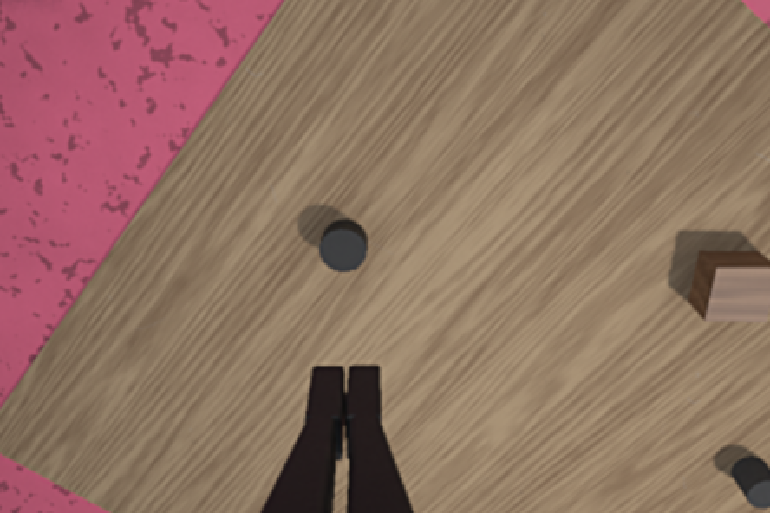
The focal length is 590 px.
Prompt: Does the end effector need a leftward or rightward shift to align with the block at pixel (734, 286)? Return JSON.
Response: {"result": "right"}

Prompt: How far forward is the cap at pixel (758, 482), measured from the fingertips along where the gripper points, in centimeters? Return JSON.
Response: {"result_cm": 11.3}

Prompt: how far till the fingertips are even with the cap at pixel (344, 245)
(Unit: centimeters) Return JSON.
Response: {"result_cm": 12.5}

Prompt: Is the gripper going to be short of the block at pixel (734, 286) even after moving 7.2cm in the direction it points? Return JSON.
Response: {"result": true}

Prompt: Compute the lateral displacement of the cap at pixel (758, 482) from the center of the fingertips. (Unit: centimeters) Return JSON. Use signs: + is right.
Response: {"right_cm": 23.2}

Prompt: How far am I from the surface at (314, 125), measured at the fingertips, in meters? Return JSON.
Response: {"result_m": 0.146}

